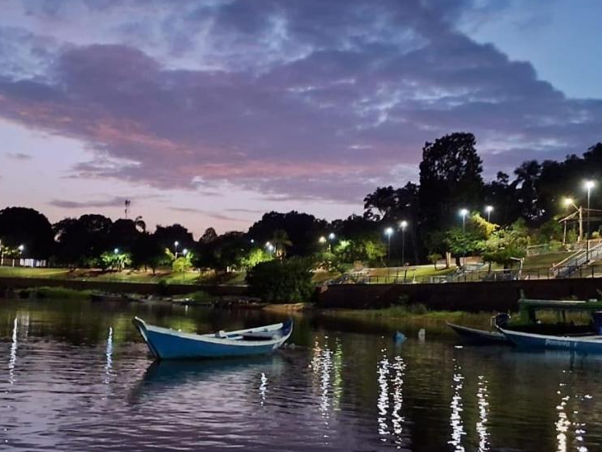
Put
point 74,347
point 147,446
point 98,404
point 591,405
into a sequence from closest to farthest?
point 147,446
point 98,404
point 591,405
point 74,347

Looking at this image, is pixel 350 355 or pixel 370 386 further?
pixel 350 355

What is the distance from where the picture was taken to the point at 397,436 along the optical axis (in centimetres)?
2301

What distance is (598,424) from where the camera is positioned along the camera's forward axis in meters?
26.6

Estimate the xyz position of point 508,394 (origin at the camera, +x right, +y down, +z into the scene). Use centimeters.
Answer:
(880, 719, 3316)

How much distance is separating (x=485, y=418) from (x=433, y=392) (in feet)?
19.2

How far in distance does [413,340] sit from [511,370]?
1902 centimetres

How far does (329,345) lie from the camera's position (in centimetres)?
5390

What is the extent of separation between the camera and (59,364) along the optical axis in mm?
37104

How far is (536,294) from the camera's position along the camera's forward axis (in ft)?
246

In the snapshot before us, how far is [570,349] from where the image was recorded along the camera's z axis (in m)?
54.4

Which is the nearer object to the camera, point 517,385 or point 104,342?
point 517,385

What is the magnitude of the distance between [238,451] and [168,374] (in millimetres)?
15821

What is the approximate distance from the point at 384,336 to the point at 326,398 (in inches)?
1412

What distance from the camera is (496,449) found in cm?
2172

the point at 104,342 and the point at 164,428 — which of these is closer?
the point at 164,428

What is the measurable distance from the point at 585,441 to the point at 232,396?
12708 millimetres

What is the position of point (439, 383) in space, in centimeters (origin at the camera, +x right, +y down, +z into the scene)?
(634, 726, 3554)

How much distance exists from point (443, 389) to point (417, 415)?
23.8 ft

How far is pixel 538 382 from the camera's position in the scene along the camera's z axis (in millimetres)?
37776

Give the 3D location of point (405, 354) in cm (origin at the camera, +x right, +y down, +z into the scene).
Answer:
(663, 821, 4918)

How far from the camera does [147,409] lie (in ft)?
84.2

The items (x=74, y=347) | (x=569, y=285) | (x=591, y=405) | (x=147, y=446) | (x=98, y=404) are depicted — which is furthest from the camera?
(x=569, y=285)
